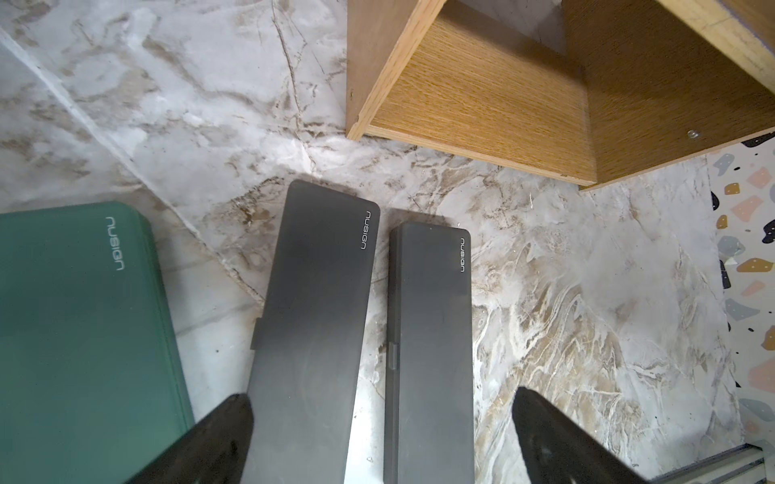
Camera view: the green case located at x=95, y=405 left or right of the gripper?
Left, judging by the image.
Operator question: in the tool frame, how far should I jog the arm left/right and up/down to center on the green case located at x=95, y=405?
Go 5.6 inches to the left and 1.4 inches down.
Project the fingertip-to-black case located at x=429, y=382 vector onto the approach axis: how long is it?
3.1 inches along the approach axis.
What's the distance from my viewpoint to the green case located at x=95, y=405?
Somewhere near 5.3 inches.
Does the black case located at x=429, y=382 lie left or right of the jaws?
Should be right.
